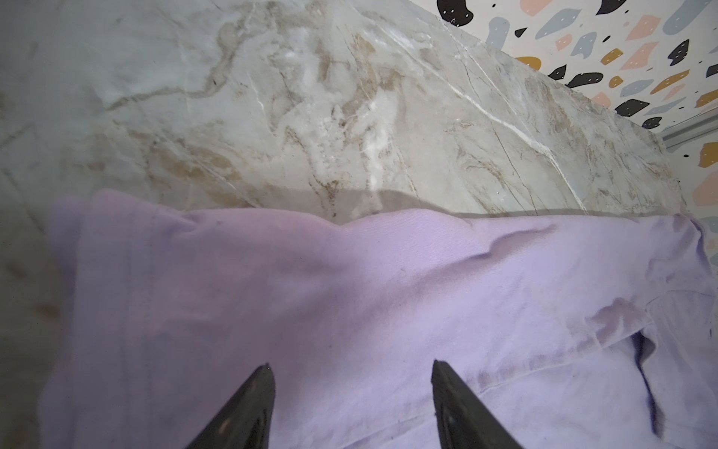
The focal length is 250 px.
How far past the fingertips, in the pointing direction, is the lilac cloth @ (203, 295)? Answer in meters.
About 0.028 m.

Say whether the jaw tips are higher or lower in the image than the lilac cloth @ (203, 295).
Lower.

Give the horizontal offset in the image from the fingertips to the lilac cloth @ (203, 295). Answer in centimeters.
Left 6.5 cm.

